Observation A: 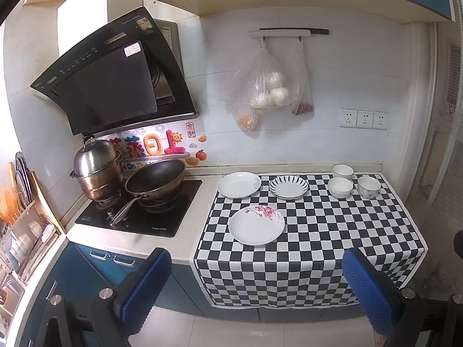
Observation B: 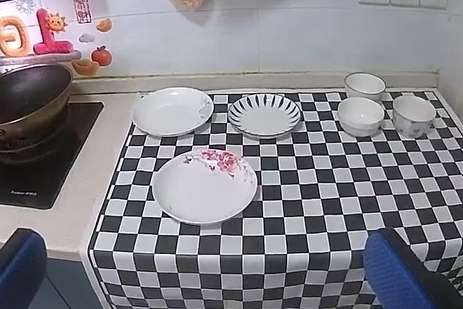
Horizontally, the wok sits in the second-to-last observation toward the left.
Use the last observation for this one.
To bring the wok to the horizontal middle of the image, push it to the right.
